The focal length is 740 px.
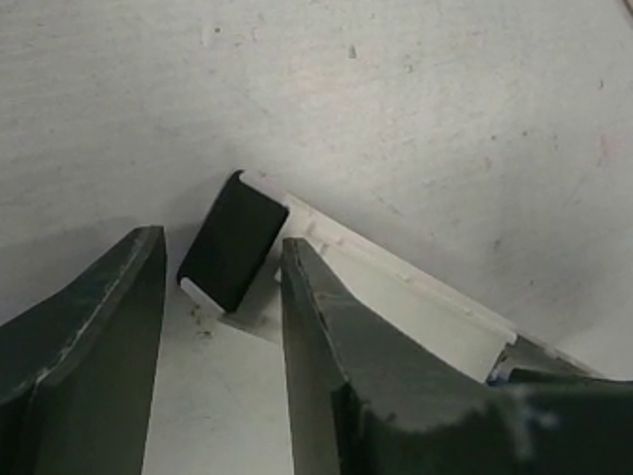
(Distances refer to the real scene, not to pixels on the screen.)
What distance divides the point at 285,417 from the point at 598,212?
0.419ft

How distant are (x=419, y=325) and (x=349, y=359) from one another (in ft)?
0.374

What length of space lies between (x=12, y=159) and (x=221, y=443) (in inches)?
3.62

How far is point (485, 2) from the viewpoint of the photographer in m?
0.194

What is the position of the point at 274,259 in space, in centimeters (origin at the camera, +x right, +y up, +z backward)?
(-1.0, -0.5, -16.4)

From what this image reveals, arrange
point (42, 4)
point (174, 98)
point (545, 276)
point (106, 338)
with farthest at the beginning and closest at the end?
1. point (545, 276)
2. point (174, 98)
3. point (42, 4)
4. point (106, 338)

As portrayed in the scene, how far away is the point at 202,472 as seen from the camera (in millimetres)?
188

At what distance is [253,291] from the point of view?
0.166 metres

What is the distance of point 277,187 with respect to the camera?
16.8 cm

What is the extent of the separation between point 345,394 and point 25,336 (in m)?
0.041

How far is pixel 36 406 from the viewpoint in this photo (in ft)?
0.218

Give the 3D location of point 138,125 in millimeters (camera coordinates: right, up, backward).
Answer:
(-36, 23, -147)

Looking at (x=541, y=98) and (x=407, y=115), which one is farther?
(x=541, y=98)

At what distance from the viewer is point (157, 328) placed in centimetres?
13.9

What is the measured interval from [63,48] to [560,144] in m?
0.156

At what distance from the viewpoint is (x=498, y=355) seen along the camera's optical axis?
0.743ft

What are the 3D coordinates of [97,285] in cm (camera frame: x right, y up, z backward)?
(-3.3, -0.7, -10.9)

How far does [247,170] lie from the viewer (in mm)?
167

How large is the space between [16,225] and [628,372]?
24.5 cm

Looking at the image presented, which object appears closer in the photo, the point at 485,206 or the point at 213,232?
the point at 213,232

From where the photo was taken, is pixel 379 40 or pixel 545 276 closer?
pixel 379 40

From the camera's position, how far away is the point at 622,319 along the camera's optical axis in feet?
0.934

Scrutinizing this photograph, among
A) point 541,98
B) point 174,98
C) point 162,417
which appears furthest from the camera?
point 541,98
